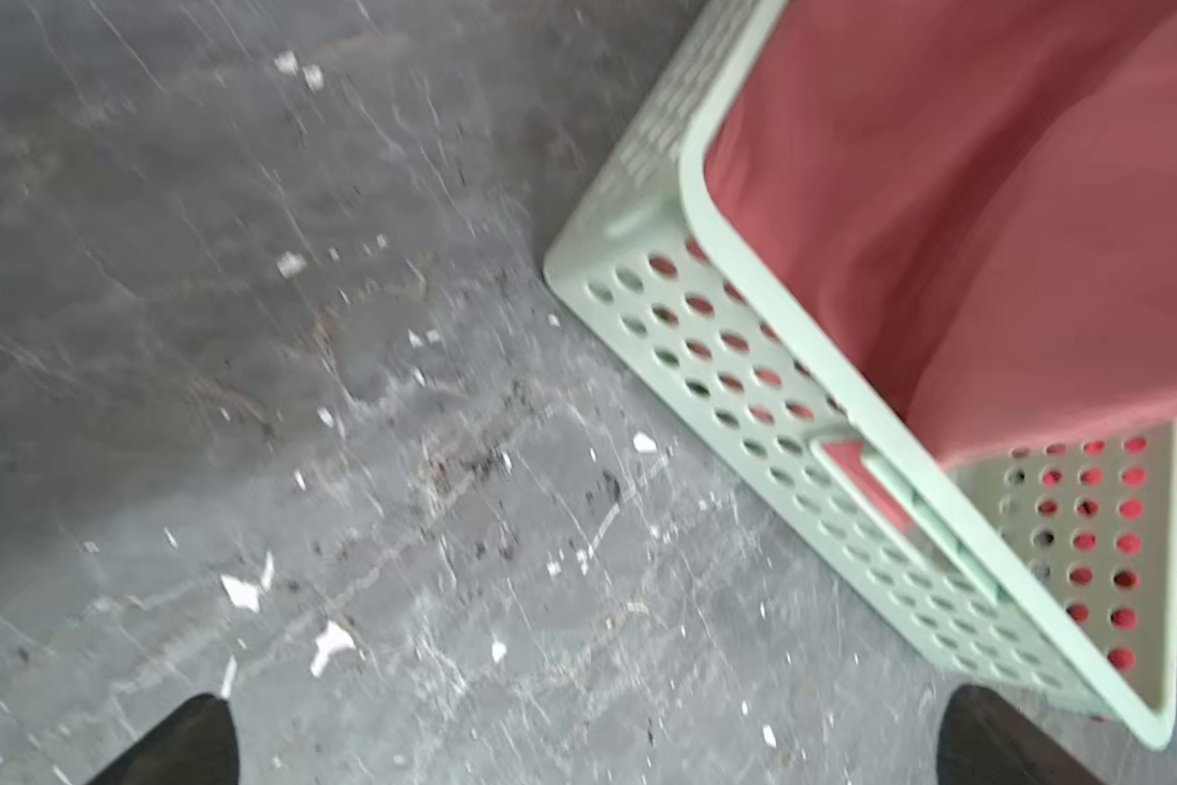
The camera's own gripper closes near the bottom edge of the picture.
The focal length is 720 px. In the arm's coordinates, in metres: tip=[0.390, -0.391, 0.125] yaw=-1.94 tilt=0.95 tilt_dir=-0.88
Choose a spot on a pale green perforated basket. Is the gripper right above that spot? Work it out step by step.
Pale green perforated basket: pixel (1047, 611)
Where the gripper would land: (343, 679)
Error right in the image ≈ 0.180 m
Error up in the image ≈ 0.012 m
Image right, in the arm's axes = (cos(yaw), sin(yaw)) = (cos(-1.94), sin(-1.94)) = (-0.361, -0.933)
Image up, in the arm's axes = (-sin(yaw), cos(yaw)) = (0.933, -0.361)
Move = error right × image right + error up × image up = 0.180 × (-0.361, -0.933) + 0.012 × (0.933, -0.361) = (-0.054, -0.172) m
New position = tip + move = (0.390, -0.391) + (-0.054, -0.172) = (0.336, -0.563) m
Distance to move = √((-0.054)² + (-0.172)²) = 0.180 m
Lined up (within 0.02 m)? 0.180 ≥ 0.02, so no
